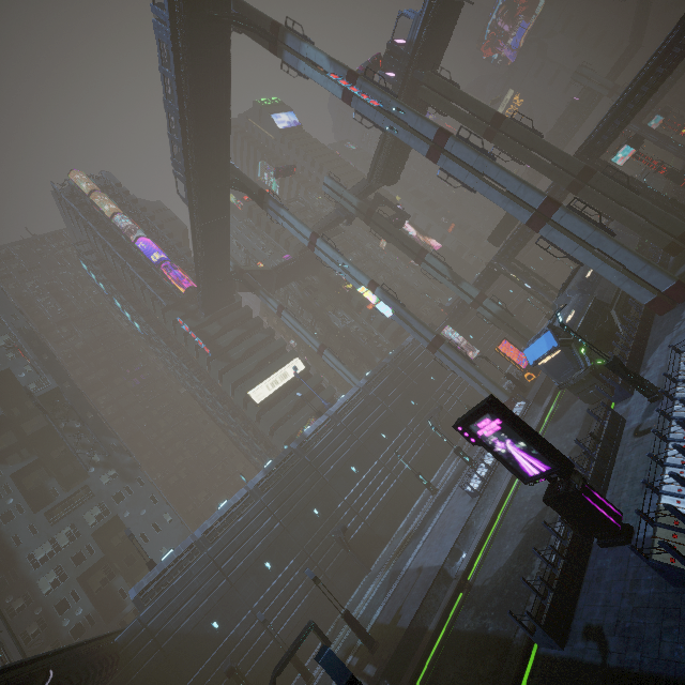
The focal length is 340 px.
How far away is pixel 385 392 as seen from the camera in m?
44.4

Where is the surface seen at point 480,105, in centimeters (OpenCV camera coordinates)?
(1251, -2157, 3116)

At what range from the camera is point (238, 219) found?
73.4m

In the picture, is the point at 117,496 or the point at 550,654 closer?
the point at 550,654

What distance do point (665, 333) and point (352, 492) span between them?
29.0 meters

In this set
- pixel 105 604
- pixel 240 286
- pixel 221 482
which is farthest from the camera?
pixel 221 482

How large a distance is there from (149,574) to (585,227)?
42.2 meters

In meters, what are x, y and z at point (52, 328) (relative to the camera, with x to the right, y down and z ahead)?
(-65.93, -3.29, 78.00)

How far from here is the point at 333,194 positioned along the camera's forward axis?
47.7 meters

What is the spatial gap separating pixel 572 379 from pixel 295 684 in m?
29.7

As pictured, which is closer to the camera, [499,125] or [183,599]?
[183,599]

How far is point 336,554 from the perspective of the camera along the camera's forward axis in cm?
3247

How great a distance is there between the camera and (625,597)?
9680 mm

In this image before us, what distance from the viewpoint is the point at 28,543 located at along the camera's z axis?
124 ft

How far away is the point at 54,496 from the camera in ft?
138

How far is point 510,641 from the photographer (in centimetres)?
1353

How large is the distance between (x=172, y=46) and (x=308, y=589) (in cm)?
4842

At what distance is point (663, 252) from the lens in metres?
29.2

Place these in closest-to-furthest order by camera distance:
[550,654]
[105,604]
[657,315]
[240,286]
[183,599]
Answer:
[550,654]
[657,315]
[183,599]
[105,604]
[240,286]

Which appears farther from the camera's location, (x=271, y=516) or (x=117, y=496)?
(x=117, y=496)

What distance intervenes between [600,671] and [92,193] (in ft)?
272

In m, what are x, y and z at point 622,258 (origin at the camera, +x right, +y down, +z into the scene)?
(17.51, -5.26, 21.42)

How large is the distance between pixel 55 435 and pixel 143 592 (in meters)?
30.5
